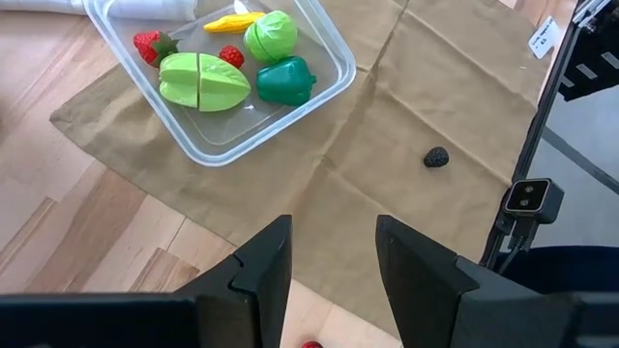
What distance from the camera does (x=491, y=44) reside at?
42.0 cm

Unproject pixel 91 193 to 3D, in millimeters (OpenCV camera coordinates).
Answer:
(-192, 15, 271)

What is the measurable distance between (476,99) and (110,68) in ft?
1.355

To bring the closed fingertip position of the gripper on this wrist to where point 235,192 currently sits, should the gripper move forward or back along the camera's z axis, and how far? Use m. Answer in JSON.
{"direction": "forward", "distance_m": 0.195}

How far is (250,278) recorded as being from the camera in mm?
63

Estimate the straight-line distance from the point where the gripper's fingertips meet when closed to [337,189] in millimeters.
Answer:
223

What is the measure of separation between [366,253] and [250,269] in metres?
0.281

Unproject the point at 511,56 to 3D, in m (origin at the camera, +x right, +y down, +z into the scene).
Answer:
(0.275, -0.166, 0.427)

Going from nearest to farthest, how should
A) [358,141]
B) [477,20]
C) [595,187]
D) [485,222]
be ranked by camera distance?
1. [358,141]
2. [485,222]
3. [477,20]
4. [595,187]

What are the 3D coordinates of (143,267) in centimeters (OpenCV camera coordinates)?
(-14.8, 8.0, 27.5)

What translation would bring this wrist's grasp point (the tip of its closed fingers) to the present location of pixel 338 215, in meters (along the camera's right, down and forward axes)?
(0.019, 0.021, 0.219)

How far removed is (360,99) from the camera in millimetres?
353

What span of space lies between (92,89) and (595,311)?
35.1 centimetres

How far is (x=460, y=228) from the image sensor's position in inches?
14.46

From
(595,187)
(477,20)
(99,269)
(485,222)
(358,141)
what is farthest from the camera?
(595,187)

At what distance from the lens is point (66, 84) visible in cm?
27.7

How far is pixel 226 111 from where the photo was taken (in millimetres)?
311

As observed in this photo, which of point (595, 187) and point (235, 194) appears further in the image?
point (595, 187)

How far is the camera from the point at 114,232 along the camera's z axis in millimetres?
272

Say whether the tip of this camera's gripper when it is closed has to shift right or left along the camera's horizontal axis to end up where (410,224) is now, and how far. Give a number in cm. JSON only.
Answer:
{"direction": "right", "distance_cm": 10.1}

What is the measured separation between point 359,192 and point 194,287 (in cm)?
28.8

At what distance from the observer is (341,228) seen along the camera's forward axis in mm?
328

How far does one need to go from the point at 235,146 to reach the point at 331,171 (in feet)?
0.333

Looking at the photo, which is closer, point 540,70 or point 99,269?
point 99,269

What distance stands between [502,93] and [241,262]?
1.495ft

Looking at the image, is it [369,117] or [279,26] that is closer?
[279,26]

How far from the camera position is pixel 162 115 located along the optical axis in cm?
23.7
